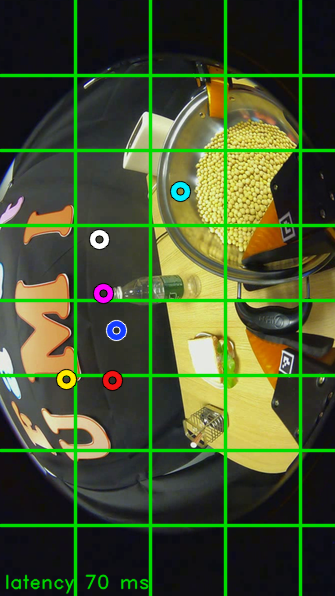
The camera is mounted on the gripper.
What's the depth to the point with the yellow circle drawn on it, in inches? around 14.1 inches
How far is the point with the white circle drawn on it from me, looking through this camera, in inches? around 19.9 inches
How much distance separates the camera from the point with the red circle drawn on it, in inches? around 18.0 inches
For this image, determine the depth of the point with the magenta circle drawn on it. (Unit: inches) around 19.4 inches
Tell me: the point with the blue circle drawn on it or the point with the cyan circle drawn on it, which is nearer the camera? the point with the cyan circle drawn on it
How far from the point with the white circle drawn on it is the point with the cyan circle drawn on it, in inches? around 17.6 inches
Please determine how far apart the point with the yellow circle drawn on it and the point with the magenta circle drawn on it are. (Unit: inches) around 12.8 inches
